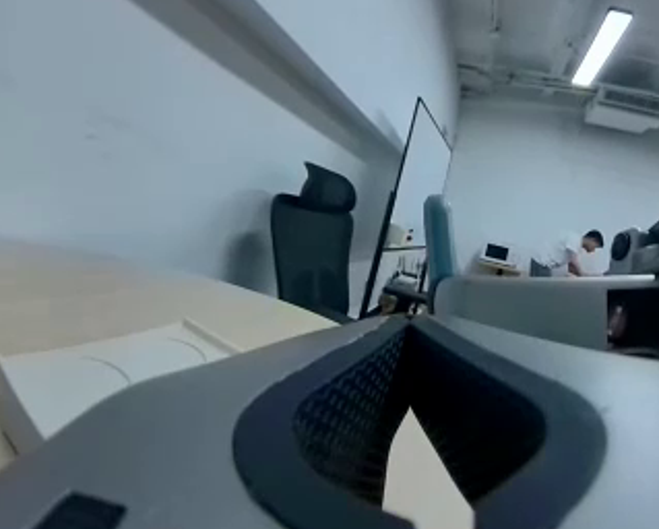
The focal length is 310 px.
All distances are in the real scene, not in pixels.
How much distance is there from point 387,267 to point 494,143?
7.192 ft

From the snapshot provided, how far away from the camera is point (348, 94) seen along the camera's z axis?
3.930ft

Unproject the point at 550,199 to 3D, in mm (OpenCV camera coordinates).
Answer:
(2759, -667, 3252)

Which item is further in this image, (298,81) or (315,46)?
(298,81)

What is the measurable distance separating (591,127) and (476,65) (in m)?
1.89

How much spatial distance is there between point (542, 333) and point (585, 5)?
332.7 centimetres

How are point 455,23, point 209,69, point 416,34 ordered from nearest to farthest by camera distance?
point 209,69, point 416,34, point 455,23

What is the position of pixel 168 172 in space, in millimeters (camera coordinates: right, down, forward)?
(-468, -232, 857)

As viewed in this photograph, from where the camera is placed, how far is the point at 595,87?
2.32 meters

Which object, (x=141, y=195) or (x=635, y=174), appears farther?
(x=635, y=174)

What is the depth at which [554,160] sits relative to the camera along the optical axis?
3.16 m

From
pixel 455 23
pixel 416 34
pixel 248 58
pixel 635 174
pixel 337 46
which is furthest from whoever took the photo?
pixel 635 174

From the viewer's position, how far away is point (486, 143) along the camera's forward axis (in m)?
3.53

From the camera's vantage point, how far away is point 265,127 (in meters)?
1.10

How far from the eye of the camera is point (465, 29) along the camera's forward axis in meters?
2.29

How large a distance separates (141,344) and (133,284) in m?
0.38

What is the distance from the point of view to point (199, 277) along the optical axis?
2.818ft

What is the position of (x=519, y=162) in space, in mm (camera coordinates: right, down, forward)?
(2437, -1211, 3369)

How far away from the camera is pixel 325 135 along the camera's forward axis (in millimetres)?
1445

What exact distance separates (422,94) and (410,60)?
0.47m

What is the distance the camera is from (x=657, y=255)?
10.5 centimetres

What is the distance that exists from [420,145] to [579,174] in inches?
117.13

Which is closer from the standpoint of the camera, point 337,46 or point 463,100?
point 337,46
